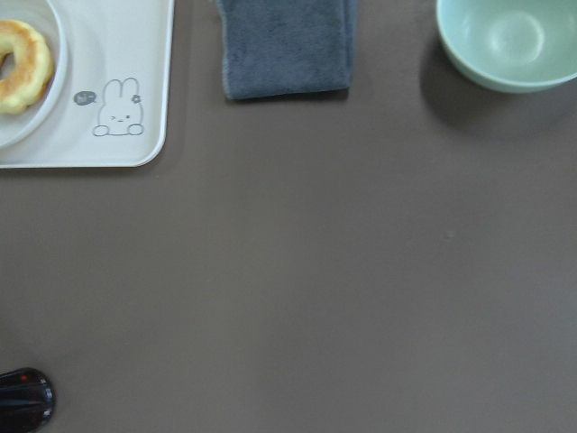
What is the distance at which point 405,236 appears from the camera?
366 millimetres

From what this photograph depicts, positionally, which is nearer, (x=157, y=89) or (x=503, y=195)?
(x=503, y=195)

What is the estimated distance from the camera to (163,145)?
0.428 meters

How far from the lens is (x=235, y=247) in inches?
15.68

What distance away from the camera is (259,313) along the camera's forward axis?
1.265ft

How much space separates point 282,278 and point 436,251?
0.138 metres

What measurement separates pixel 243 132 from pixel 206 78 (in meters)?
0.073

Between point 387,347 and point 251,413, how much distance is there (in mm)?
136

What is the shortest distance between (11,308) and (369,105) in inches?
16.78

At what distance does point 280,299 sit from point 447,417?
169 mm

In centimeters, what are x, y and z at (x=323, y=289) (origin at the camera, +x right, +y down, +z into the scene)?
(3.0, 6.7, 37.6)

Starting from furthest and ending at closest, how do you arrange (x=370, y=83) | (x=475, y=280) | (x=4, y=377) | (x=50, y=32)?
1. (x=50, y=32)
2. (x=4, y=377)
3. (x=370, y=83)
4. (x=475, y=280)

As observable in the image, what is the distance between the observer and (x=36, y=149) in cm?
45.8

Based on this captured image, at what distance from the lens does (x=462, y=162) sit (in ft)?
1.192

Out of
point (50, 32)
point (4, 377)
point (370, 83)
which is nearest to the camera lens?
point (370, 83)

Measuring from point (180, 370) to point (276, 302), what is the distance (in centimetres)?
11.3

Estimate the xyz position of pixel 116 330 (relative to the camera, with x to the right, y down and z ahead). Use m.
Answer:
(-0.172, 0.115, 0.414)

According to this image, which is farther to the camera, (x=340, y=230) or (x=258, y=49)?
(x=258, y=49)

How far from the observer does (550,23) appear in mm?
357

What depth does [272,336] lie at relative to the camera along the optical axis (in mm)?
380

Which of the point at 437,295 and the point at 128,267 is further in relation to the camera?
the point at 128,267

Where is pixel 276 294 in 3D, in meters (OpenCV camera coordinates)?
(-0.012, 0.073, 0.384)

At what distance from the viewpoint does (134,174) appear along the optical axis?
432 mm
